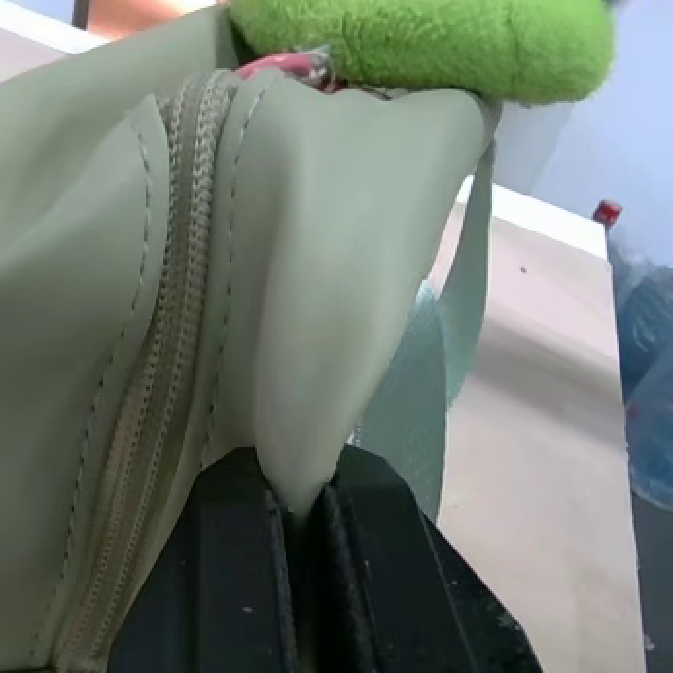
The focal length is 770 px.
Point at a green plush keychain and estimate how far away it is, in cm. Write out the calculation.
Position in the image: (512, 39)
Edge pixels: (233, 18), (611, 46)
Apparent span = sqrt((611 - 233)^2 + (46 - 18)^2) = 379 px
True span: about 5.7 cm
Depth = focal length * true span / apparent span = 770 * 5.7 / 379 = 11.6 cm
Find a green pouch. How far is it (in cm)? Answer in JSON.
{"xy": [144, 263], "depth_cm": 9.2}
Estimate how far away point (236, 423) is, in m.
0.094
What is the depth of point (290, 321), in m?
0.083
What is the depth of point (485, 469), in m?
0.328
